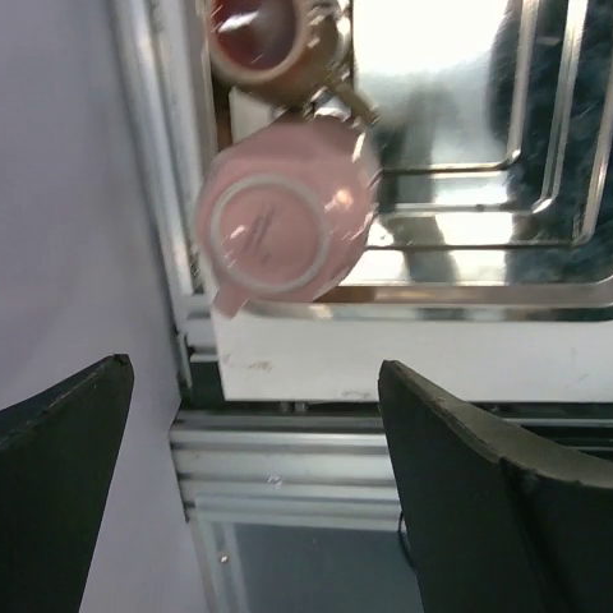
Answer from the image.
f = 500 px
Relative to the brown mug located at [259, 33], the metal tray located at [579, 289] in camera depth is farther.
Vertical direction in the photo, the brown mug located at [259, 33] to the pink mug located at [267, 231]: down.
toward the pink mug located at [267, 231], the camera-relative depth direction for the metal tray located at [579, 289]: closer
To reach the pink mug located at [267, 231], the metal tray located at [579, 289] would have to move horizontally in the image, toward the left.
